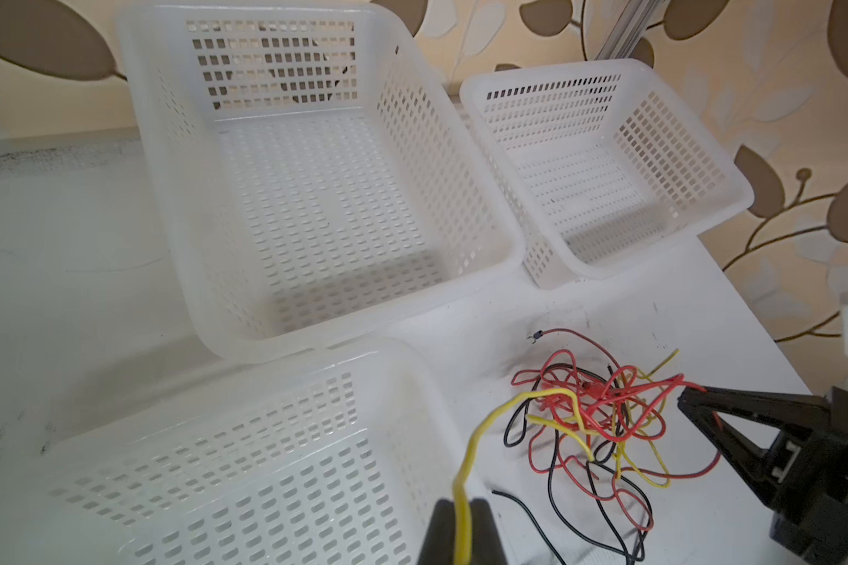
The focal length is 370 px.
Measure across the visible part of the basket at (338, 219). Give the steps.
Actual size ~ 26.9 cm
Edges: (157, 198), (451, 105)
Apparent size = sqrt((451 - 157)**2 + (198 - 105)**2) = 308 px
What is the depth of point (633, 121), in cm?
57.3
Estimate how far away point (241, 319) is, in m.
0.280
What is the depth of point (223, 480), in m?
0.270
